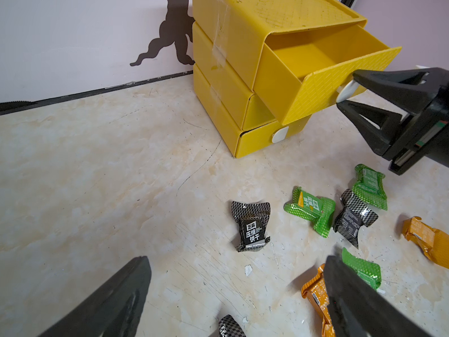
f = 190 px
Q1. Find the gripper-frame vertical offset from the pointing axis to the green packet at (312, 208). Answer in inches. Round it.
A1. Down by 5 inches

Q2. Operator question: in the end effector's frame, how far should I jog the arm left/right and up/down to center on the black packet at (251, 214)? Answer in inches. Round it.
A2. Right by 1 inch, down by 5 inches

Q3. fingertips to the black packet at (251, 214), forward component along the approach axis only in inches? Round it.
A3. ~7 inches

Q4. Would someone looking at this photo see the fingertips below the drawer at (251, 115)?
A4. Yes

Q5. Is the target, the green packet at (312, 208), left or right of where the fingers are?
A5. Right

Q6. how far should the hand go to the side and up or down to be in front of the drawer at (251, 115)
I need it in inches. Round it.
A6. 1 inch to the right and 1 inch up

